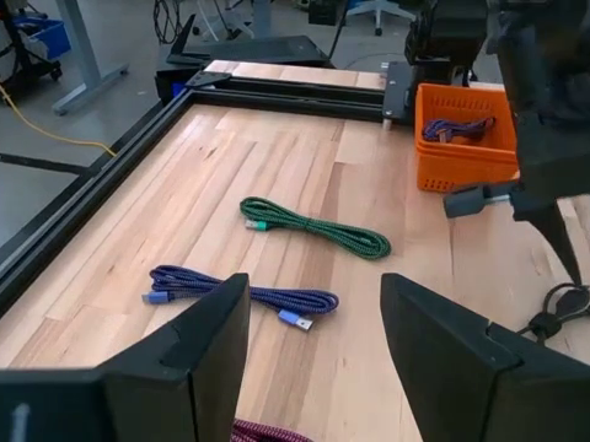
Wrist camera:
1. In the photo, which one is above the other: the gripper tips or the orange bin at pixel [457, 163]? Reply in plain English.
In the photo, the orange bin at pixel [457, 163] is above the gripper tips.
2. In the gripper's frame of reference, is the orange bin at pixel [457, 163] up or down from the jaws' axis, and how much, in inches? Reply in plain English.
The up/down offset of the orange bin at pixel [457, 163] from the tool axis, in the gripper frame, is 1.1 in down.
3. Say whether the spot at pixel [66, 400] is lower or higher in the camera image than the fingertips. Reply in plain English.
In the camera image, the spot at pixel [66, 400] appears lower than the fingertips.
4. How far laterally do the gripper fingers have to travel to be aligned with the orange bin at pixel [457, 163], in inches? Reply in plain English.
The TCP must translate sideways to align with the orange bin at pixel [457, 163], by 7.0 in to the right.
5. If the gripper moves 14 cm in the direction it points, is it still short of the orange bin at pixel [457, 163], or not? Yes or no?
yes
